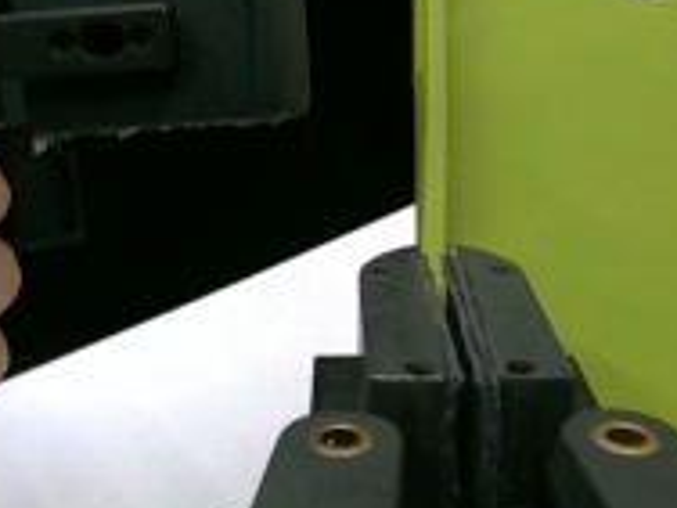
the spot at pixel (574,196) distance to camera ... 7.5 inches
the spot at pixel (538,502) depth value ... 3.0 inches
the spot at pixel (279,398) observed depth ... 14.1 inches
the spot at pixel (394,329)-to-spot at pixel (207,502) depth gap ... 8.6 inches
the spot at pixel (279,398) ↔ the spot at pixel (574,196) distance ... 8.1 inches
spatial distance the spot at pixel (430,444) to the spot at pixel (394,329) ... 0.6 inches
